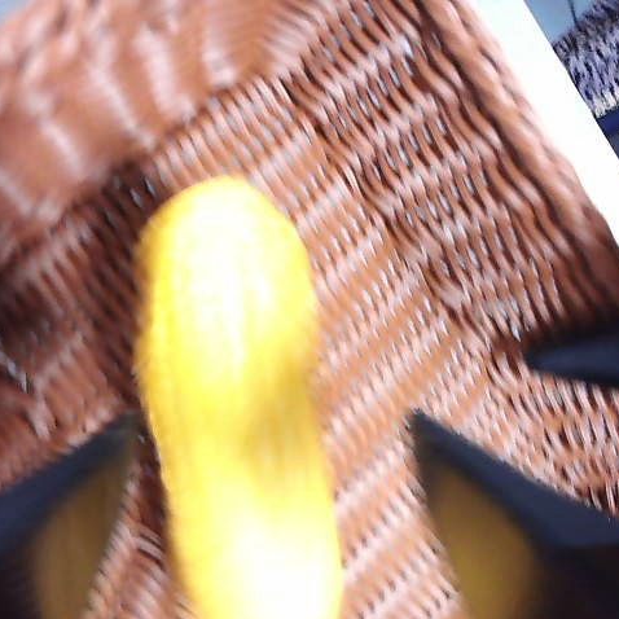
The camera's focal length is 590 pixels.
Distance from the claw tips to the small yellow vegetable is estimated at 5 cm.
